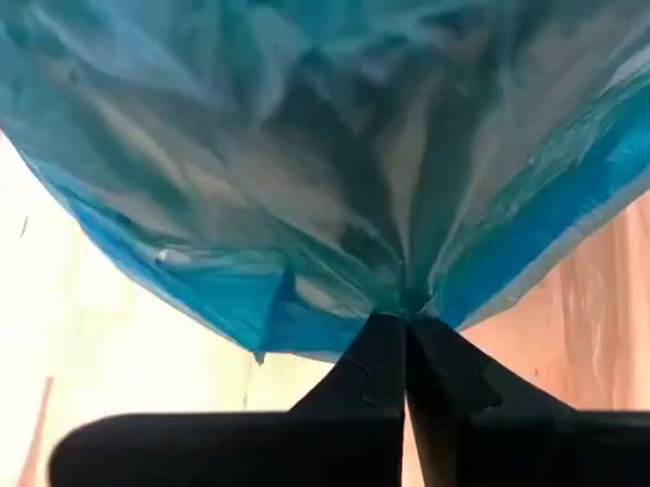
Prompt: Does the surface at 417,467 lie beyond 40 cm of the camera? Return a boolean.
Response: False

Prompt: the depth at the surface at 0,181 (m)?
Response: Depth: 0.362 m.

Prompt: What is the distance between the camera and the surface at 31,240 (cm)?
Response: Its depth is about 33.8 cm.

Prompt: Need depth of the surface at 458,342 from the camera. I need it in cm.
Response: The depth is 7.8 cm.

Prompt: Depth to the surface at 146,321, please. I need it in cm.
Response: It's 29.5 cm away.

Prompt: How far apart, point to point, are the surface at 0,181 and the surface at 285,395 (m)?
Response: Around 0.285 m.

